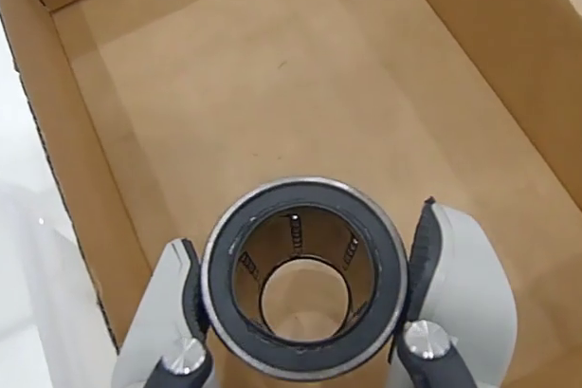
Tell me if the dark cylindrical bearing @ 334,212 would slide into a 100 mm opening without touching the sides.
Yep

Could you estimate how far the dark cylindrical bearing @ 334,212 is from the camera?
118 mm

